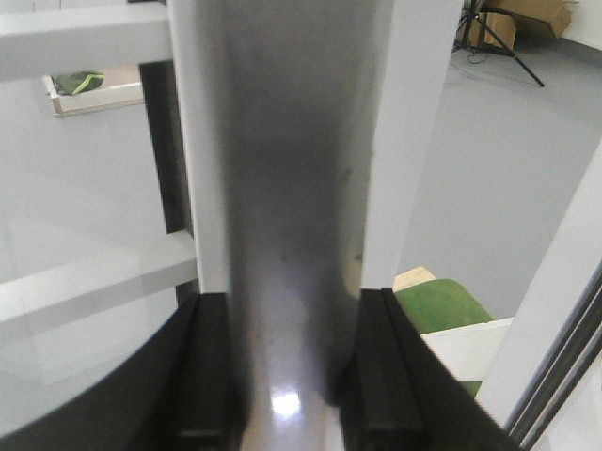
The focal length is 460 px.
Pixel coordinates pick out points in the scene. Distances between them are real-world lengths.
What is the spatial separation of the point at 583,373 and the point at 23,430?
0.513 m

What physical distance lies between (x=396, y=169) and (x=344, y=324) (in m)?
0.147

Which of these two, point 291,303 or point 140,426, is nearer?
point 140,426

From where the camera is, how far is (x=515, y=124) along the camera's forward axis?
222.1 cm

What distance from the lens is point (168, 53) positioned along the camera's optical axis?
182mm

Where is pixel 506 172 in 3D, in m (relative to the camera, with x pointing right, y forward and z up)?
(0.888, 1.886, 0.138)

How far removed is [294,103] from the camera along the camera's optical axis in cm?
8.0

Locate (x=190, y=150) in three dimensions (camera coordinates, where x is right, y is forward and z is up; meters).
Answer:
(-0.020, 0.094, 0.011)

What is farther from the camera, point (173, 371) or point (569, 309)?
point (569, 309)

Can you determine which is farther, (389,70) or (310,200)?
(389,70)

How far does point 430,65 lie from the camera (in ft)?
0.676

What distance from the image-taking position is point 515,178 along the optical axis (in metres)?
1.854

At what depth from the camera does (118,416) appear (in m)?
0.068

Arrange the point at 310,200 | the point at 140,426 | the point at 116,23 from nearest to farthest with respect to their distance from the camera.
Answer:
the point at 140,426, the point at 310,200, the point at 116,23

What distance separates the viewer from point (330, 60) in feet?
0.256

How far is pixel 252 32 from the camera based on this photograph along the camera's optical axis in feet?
0.246

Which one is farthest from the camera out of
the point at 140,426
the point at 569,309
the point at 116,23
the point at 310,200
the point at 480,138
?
the point at 480,138

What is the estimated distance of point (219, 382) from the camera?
0.083m

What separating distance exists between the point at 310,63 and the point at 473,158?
206.0 cm

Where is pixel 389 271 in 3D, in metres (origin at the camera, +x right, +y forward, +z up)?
(0.058, 0.262, -0.036)

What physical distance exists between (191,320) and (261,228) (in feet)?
0.085
